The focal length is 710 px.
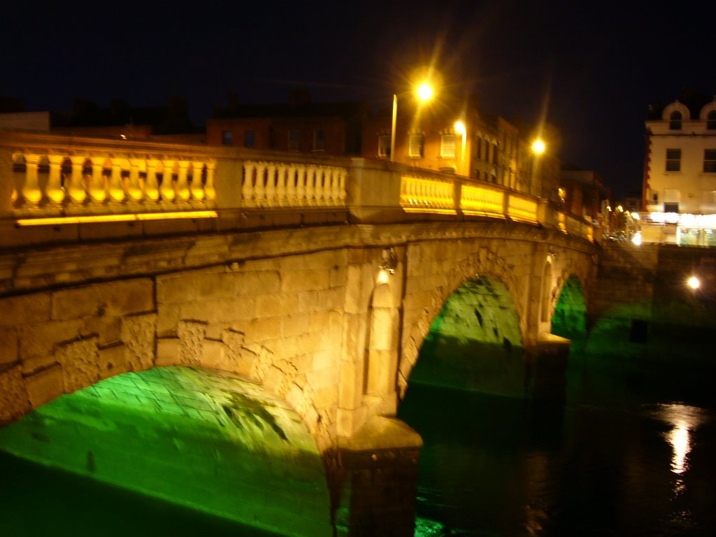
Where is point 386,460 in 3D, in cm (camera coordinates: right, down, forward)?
(36, 247, 916)

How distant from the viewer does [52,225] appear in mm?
5094

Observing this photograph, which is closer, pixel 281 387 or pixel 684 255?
pixel 281 387

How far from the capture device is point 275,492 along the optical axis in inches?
397

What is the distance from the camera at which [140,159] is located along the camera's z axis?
5973 millimetres

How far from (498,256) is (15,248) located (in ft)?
37.2

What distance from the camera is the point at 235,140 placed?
39938mm

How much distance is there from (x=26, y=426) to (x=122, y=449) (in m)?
2.51

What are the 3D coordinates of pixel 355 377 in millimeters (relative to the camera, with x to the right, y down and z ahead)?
(-31, 1404, 9125)

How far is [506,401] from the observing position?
18.3 m

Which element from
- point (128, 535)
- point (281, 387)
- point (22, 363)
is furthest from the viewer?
point (128, 535)

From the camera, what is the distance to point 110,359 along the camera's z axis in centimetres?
584

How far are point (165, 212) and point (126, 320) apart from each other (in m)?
0.98

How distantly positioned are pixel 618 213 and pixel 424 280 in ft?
149

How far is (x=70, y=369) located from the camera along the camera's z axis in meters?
5.50

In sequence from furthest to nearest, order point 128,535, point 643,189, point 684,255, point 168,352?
1. point 643,189
2. point 684,255
3. point 128,535
4. point 168,352

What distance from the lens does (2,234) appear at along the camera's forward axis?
4793 mm

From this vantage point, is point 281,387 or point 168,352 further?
point 281,387

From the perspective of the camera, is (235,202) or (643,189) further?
(643,189)

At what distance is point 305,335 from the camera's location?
8.34m

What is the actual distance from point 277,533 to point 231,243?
212 inches

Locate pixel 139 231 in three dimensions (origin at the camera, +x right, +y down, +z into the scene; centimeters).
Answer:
(-179, -30, 583)

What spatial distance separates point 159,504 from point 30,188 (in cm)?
809
